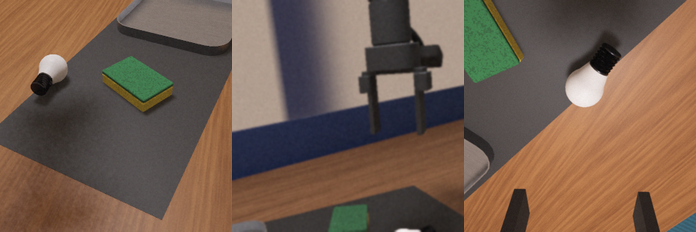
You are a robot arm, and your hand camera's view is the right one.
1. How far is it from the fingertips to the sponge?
208 millimeters
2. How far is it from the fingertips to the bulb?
150 millimeters
